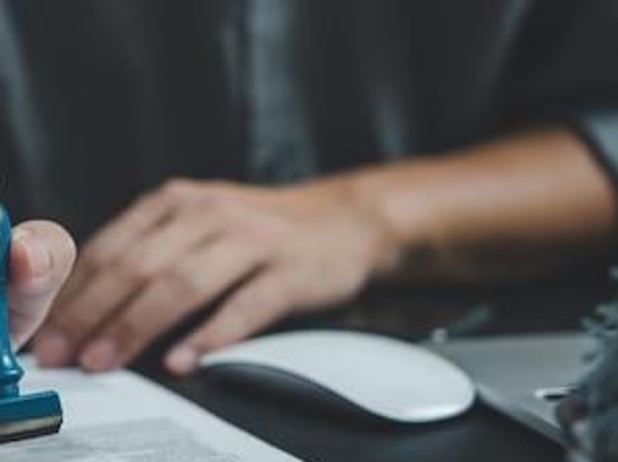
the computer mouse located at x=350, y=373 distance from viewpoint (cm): 82.3
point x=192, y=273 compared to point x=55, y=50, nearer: point x=192, y=273
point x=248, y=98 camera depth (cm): 120.1
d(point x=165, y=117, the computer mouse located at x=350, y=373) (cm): 40.2
